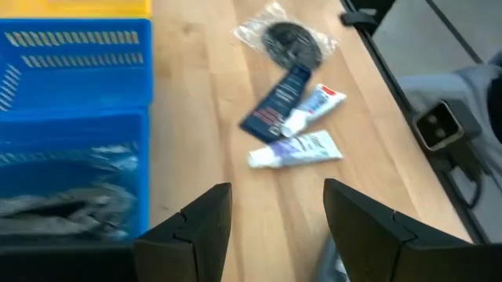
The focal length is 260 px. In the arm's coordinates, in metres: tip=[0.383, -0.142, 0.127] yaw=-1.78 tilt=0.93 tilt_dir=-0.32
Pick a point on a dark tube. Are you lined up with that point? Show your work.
Dark tube: pixel (274, 103)
Spot straight below the gripper: (242, 246)
Offset right in the picture ≈ 0.028 m
Offset up in the picture ≈ 0.144 m
Picture right, in the arm's axes = (cos(yaw), sin(yaw)) = (cos(-1.78), sin(-1.78)) = (-0.208, -0.978)
Picture up, in the arm's axes = (-sin(yaw), cos(yaw)) = (0.978, -0.208)
Move = offset right × picture right + offset up × picture up = 0.028 × (-0.208, -0.978) + 0.144 × (0.978, -0.208) = (0.135, -0.057) m
Goal = tip + move = (0.383, -0.142) + (0.135, -0.057) = (0.518, -0.199) m
Length of the move = √(0.135² + (-0.057)²) = 0.147 m
Lined up (within 0.02 m)? 0.147 ≥ 0.02, so no
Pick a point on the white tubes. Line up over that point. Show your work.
White tubes: pixel (296, 150)
Spot straight below the gripper: (242, 246)
Offset right in the picture ≈ 0.049 m
Offset up in the picture ≈ 0.087 m
Picture right, in the arm's axes = (cos(yaw), sin(yaw)) = (cos(-1.78), sin(-1.78)) = (-0.208, -0.978)
Picture up, in the arm's axes = (-sin(yaw), cos(yaw)) = (0.978, -0.208)
Move = offset right × picture right + offset up × picture up = 0.049 × (-0.208, -0.978) + 0.087 × (0.978, -0.208) = (0.075, -0.066) m
Goal = tip + move = (0.383, -0.142) + (0.075, -0.066) = (0.458, -0.208) m
Length of the move = √(0.075² + (-0.066)²) = 0.100 m
Lined up before the move (within 0.02 m)? 0.100 ≥ 0.02, so no
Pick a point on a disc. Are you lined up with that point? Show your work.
Disc: pixel (289, 41)
Spot straight below the gripper: (242, 246)
Offset right in the picture ≈ 0.052 m
Offset up in the picture ≈ 0.250 m
Picture right, in the arm's axes = (cos(yaw), sin(yaw)) = (cos(-1.78), sin(-1.78)) = (-0.208, -0.978)
Picture up, in the arm's axes = (-sin(yaw), cos(yaw)) = (0.978, -0.208)
Move = offset right × picture right + offset up × picture up = 0.052 × (-0.208, -0.978) + 0.250 × (0.978, -0.208) = (0.234, -0.103) m
Goal = tip + move = (0.383, -0.142) + (0.234, -0.103) = (0.617, -0.245) m
Length of the move = √(0.234² + (-0.103)²) = 0.256 m
Lined up (within 0.02 m)? 0.256 ≥ 0.02, so no
